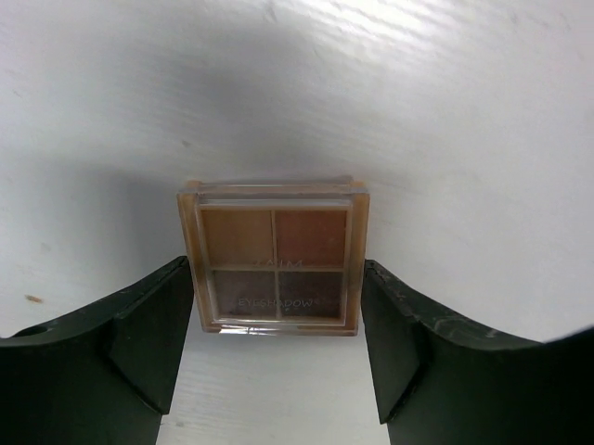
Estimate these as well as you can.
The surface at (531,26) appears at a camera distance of 11.8 centimeters.
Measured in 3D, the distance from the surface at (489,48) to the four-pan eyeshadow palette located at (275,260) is 10.2 centimeters.
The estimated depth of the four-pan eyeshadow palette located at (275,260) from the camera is 13.3 centimeters.
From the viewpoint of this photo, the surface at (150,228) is 14.5 centimeters away.
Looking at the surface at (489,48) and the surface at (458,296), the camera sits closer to the surface at (489,48).
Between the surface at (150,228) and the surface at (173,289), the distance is 3.5 centimeters.
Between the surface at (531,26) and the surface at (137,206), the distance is 15.1 centimeters.
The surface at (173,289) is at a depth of 12.2 centimeters.
